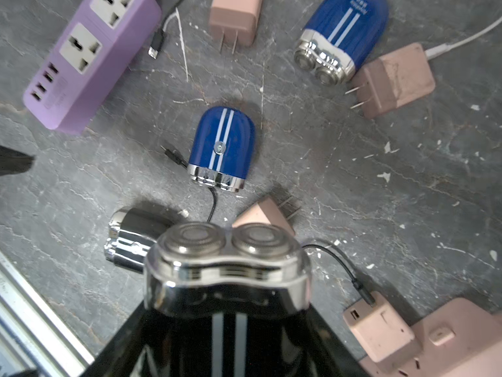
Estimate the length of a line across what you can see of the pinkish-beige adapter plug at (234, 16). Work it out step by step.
Real span ~ 4.3 cm
Edges: (210, 12), (258, 20)
Span in pixels = sqrt((258 - 210)**2 + (20 - 12)**2) = 49 px
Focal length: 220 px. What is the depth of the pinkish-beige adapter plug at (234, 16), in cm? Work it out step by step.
Depth = focal length * real span / span in pixels = 220 * 4.3 / 49 = 19.3 cm
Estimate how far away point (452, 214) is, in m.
0.200
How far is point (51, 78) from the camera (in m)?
0.217
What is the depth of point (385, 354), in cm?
18.9
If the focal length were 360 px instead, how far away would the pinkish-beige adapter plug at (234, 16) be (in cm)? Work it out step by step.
Depth = focal length * real span / span in pixels = 360 * 4.3 / 49 = 31.6 cm
